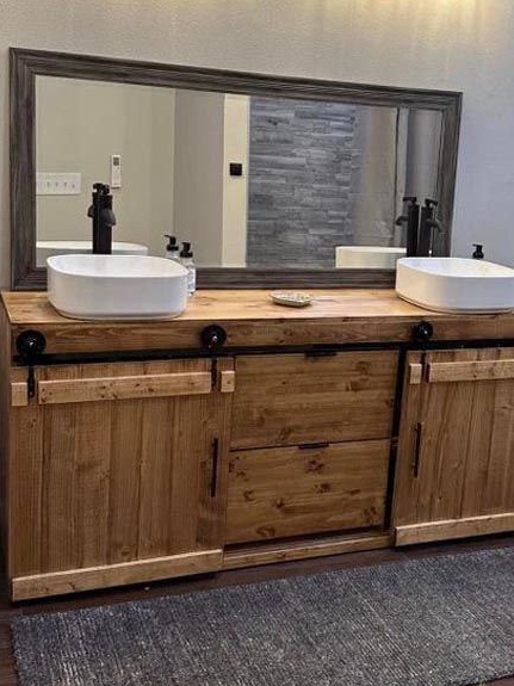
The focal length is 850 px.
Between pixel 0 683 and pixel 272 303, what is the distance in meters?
1.42

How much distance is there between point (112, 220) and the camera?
2.92 meters

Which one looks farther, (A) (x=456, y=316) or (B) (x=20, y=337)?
(A) (x=456, y=316)

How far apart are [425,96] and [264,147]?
69 centimetres

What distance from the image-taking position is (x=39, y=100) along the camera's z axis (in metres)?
2.86

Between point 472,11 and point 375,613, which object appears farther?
point 472,11

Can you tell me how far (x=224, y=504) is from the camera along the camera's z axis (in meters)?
2.83

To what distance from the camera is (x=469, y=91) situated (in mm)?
3344

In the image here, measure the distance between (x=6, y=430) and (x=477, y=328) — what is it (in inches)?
63.5

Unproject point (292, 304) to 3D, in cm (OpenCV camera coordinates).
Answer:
(13, -13, 295)

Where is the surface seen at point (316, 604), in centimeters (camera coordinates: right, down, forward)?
(19, 82, 271)

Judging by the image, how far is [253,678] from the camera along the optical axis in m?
2.34

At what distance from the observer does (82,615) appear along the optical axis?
2.62 metres

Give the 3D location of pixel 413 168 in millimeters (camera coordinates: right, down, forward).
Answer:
(627, -700, 3347)

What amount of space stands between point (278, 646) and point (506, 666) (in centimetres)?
65

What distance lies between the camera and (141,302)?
8.47ft

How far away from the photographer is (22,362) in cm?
252

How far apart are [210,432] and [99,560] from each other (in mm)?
516

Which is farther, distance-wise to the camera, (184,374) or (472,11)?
(472,11)

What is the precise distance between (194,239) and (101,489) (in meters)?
0.98

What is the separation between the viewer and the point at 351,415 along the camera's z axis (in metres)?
2.93
